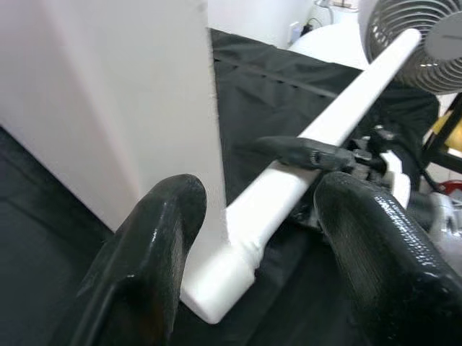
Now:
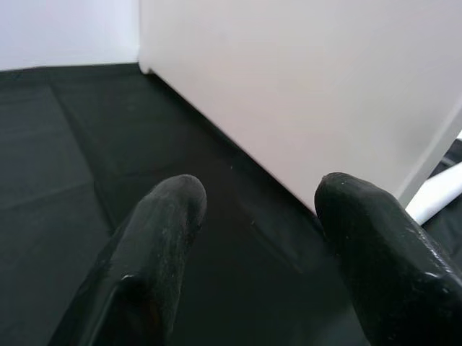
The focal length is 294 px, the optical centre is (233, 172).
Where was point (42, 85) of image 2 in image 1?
out of view
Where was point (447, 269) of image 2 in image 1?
on the gripper
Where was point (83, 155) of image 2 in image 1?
out of view
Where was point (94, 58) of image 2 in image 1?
out of view
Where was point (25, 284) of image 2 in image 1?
out of view
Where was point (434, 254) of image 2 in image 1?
on the gripper
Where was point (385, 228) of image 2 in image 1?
on the gripper
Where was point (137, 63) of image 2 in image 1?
out of view
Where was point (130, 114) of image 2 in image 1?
out of view
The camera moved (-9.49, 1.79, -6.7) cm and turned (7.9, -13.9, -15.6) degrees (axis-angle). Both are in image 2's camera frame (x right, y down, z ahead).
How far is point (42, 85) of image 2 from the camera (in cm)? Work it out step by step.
In image 1: out of view, so can't triangulate
Depth: about 45.9 cm
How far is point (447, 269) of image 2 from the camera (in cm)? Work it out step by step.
In image 1: it moves with the camera, so can't triangulate
Depth: about 5.5 cm
